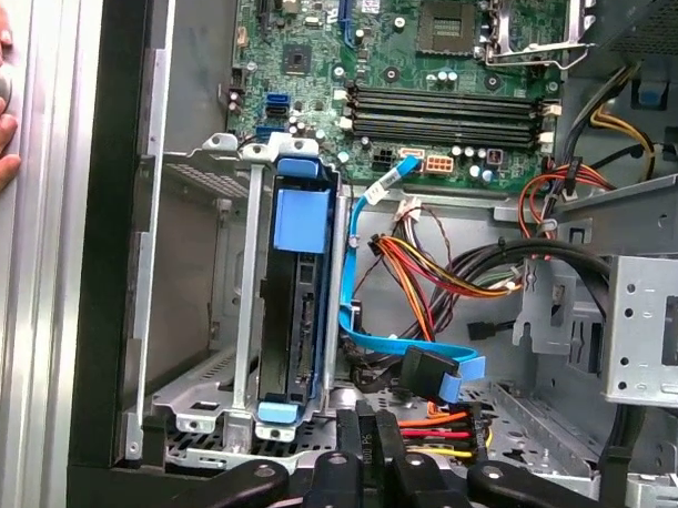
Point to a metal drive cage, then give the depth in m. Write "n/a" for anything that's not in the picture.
<241, 324>, 0.192 meters
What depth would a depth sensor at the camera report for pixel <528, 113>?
Approx. 0.318 meters.
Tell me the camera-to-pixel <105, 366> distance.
Approx. 0.175 meters.
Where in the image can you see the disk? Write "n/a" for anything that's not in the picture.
<297, 291>
